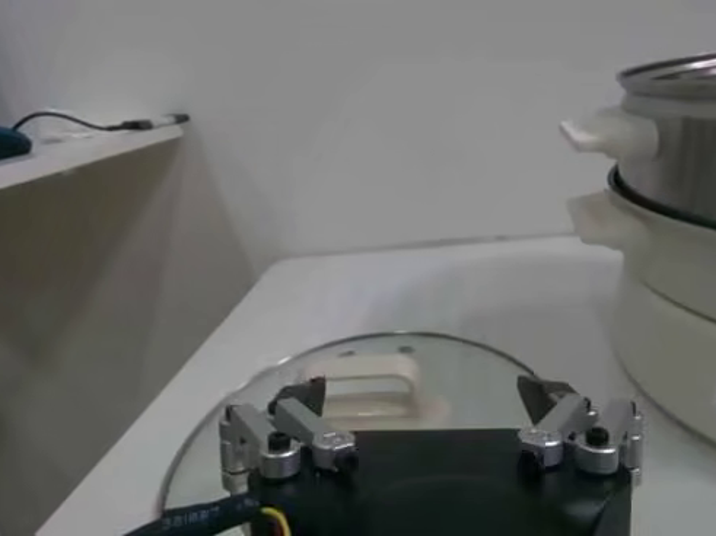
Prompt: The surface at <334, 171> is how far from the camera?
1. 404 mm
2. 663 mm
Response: 2

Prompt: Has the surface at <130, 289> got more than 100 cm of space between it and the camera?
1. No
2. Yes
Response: 1

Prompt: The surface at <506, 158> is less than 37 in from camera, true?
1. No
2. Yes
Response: 2

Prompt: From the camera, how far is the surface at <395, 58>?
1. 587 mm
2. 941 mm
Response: 1

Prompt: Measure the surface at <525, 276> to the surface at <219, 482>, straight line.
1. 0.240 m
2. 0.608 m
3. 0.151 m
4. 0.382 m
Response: 4

